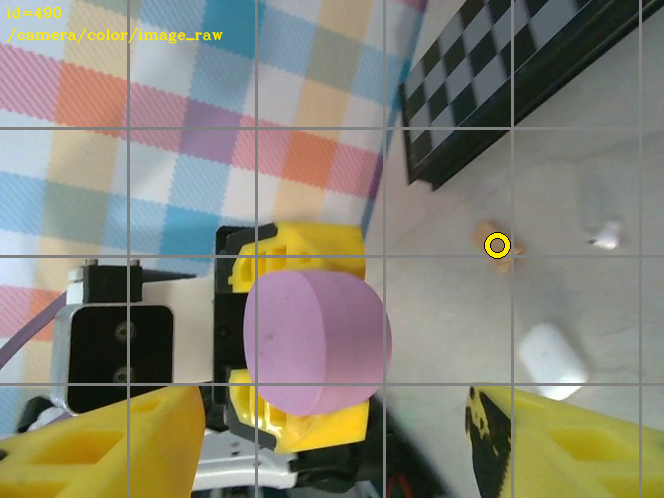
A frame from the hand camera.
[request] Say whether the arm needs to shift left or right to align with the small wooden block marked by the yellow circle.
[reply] right
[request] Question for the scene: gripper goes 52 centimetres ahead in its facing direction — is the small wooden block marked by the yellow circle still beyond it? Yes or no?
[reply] no
